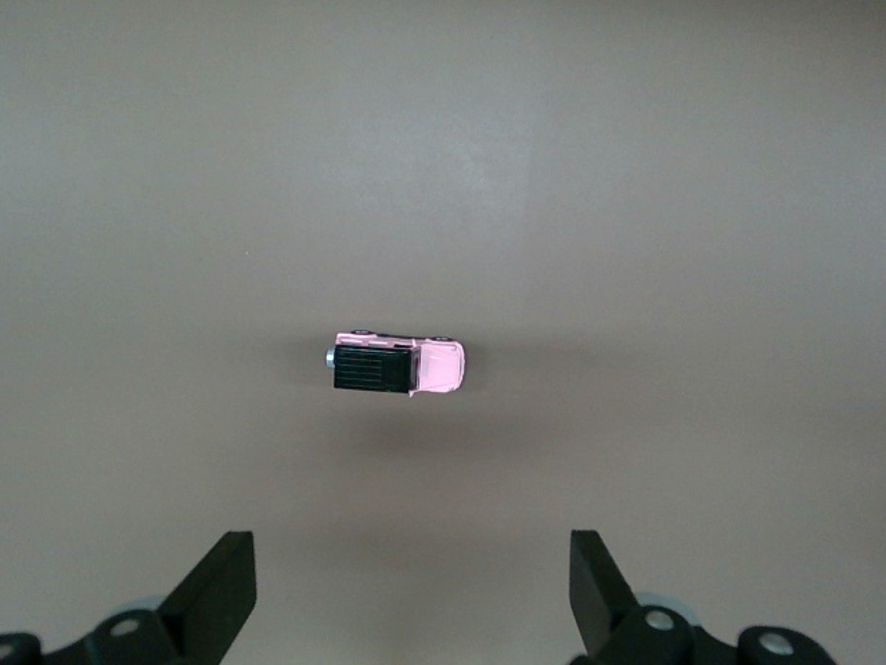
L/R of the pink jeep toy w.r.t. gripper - Left.
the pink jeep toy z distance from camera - 49.2 centimetres.
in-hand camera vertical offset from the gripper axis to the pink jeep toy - 1.0 centimetres up.
